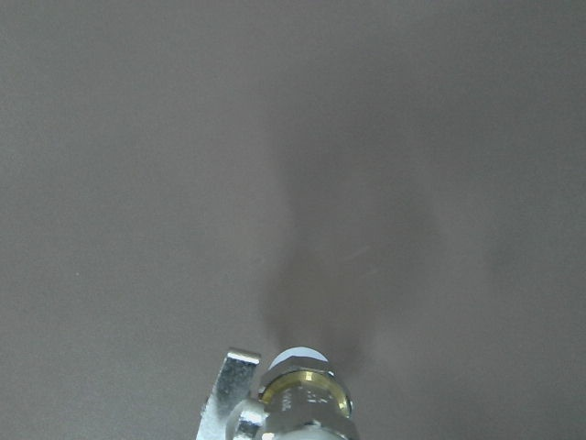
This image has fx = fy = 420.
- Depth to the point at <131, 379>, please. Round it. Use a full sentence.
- The point at <131, 379> sits 21 centimetres from the camera.
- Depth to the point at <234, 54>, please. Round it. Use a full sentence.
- The point at <234, 54> sits 20 centimetres from the camera.
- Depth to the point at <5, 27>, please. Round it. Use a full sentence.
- The point at <5, 27> sits 20 centimetres from the camera.
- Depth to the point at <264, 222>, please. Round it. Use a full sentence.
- The point at <264, 222> sits 21 centimetres from the camera.
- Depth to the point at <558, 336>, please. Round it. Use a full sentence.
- The point at <558, 336> sits 22 centimetres from the camera.
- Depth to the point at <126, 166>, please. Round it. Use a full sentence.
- The point at <126, 166> sits 20 centimetres from the camera.
